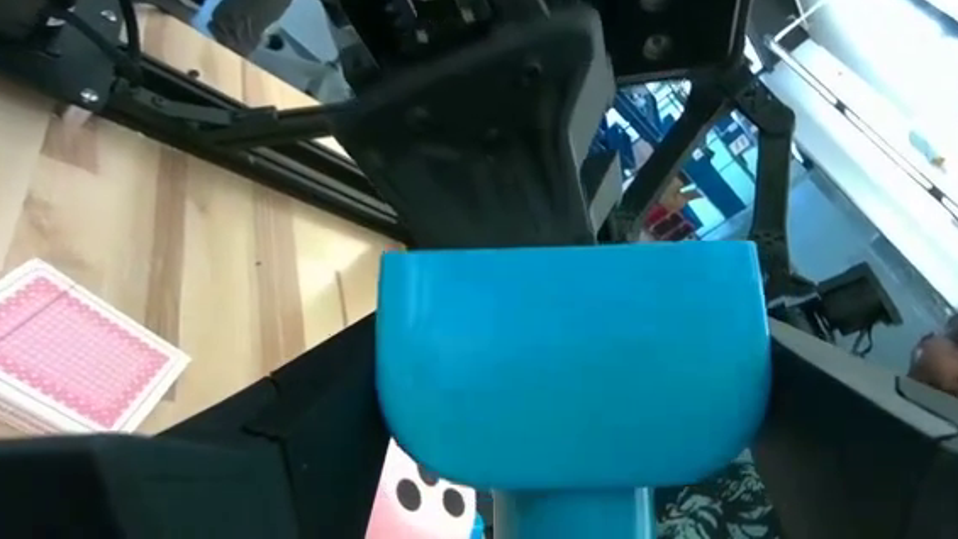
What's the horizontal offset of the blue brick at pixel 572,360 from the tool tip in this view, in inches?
Should be 0.1 inches left.
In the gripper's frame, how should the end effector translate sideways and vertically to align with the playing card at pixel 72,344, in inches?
Shift 9.2 inches left and 3.3 inches down.
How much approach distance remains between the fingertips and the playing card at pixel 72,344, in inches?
About 5.4 inches.
